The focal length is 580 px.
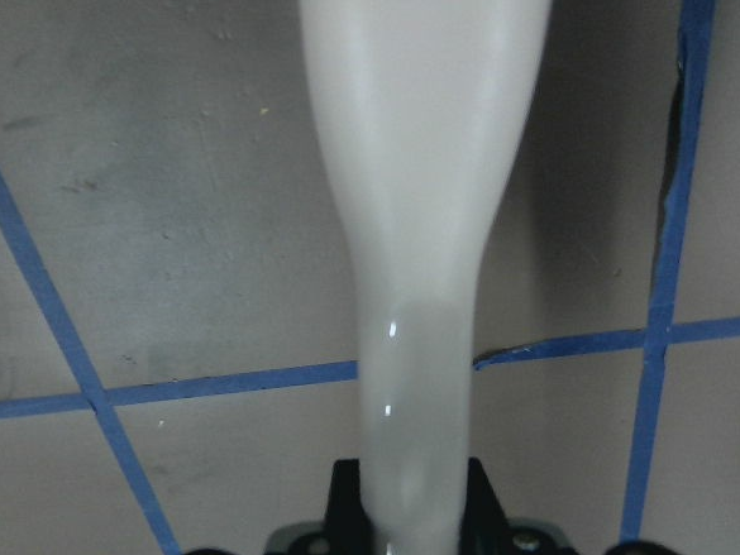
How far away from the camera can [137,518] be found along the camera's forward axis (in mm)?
296

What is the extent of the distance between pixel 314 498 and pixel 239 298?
0.390 feet

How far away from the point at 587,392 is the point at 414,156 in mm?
167

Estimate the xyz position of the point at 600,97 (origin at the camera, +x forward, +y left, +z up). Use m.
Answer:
(0.188, -0.074, 0.058)

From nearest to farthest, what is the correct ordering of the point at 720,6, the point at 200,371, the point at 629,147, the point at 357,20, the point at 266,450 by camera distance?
the point at 357,20 < the point at 720,6 < the point at 629,147 < the point at 200,371 < the point at 266,450

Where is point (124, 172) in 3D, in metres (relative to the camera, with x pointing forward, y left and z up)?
(0.202, 0.085, 0.036)

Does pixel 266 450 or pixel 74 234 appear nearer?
pixel 74 234

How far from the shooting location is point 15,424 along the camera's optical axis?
263 millimetres

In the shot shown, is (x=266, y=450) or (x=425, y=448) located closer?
(x=425, y=448)

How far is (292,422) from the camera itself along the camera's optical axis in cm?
26.2

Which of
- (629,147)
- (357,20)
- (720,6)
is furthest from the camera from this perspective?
(629,147)

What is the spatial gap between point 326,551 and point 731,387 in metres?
0.22

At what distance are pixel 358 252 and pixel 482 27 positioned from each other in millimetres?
56

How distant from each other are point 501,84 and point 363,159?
0.04 metres

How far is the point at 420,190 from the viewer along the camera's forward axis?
131 mm

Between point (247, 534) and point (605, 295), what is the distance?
0.699 feet

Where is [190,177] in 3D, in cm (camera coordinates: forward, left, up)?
(20.3, 6.2, 3.5)

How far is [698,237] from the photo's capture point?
0.702 feet

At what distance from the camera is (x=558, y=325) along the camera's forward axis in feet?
0.77

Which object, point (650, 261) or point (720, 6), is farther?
point (650, 261)

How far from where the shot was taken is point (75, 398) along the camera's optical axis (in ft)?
0.84

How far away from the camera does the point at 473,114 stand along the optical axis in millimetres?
130

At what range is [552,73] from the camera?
0.18 metres
